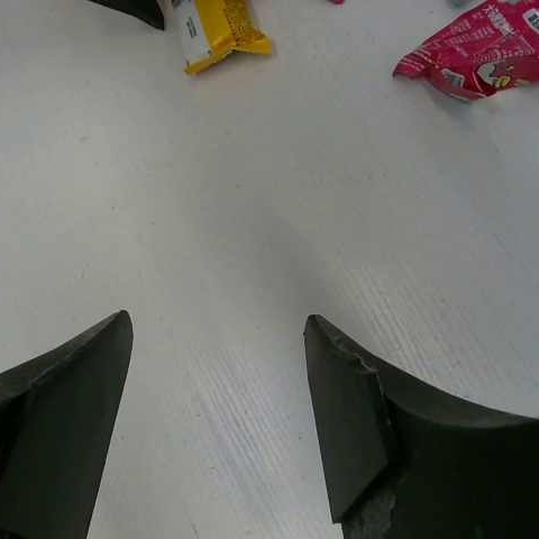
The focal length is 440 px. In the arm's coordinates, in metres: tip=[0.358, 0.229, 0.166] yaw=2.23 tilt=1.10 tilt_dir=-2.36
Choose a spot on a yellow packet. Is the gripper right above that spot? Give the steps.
Yellow packet: at (217, 28)
Where the gripper would land: (281, 343)
Offset right in the image ≈ -0.037 m
Offset up in the image ≈ 0.221 m
Image right, in the arm's axes = (cos(yaw), sin(yaw)) = (cos(2.23), sin(2.23)) = (-0.612, 0.790)
Image up, in the arm's axes = (-sin(yaw), cos(yaw)) = (-0.790, -0.612)
Move = offset right × image right + offset up × image up = -0.037 × (-0.612, 0.790) + 0.221 × (-0.790, -0.612) = (-0.152, -0.164) m
New position = tip + move = (0.358, 0.229) + (-0.152, -0.164) = (0.206, 0.065) m
Length of the move = √((-0.152)² + (-0.164)²) = 0.224 m
Lined up (within 0.02 m)? 0.224 ≥ 0.02, so no
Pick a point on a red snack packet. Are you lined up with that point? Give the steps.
Red snack packet: at (506, 44)
Where the gripper would land: (281, 343)
Offset right in the image ≈ 0.140 m
Offset up in the image ≈ 0.167 m
Image right, in the arm's axes = (cos(yaw), sin(yaw)) = (cos(2.23), sin(2.23)) = (-0.612, 0.790)
Image up, in the arm's axes = (-sin(yaw), cos(yaw)) = (-0.790, -0.612)
Move = offset right × image right + offset up × image up = 0.140 × (-0.612, 0.790) + 0.167 × (-0.790, -0.612) = (-0.218, 0.008) m
New position = tip + move = (0.358, 0.229) + (-0.218, 0.008) = (0.140, 0.237) m
Length of the move = √((-0.218)² + 0.008²) = 0.218 m
Lined up (within 0.02 m)? 0.218 ≥ 0.02, so no
